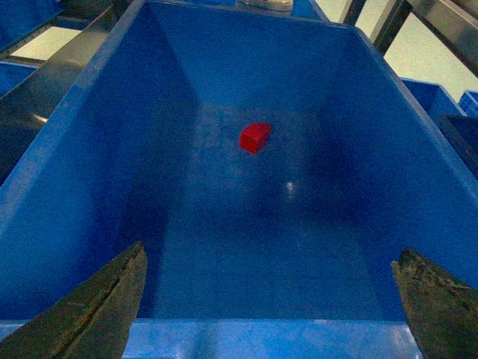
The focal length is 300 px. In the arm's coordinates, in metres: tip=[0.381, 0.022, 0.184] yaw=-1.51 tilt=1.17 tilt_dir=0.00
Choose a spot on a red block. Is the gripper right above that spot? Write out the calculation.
Red block: pixel (256, 138)
Spot straight below the gripper: (222, 352)
Error right in the image ≈ 0.037 m
Error up in the image ≈ 0.303 m
Image right, in the arm's axes = (cos(yaw), sin(yaw)) = (cos(-1.51), sin(-1.51)) = (0.061, -0.998)
Image up, in the arm's axes = (-sin(yaw), cos(yaw)) = (0.998, 0.061)
Move = error right × image right + error up × image up = 0.037 × (0.061, -0.998) + 0.303 × (0.998, 0.061) = (0.305, -0.018) m
New position = tip + move = (0.381, 0.022) + (0.305, -0.018) = (0.686, 0.004) m
Distance to move = √(0.305² + (-0.018)²) = 0.306 m
Lined up (within 0.02 m)? 0.306 ≥ 0.02, so no
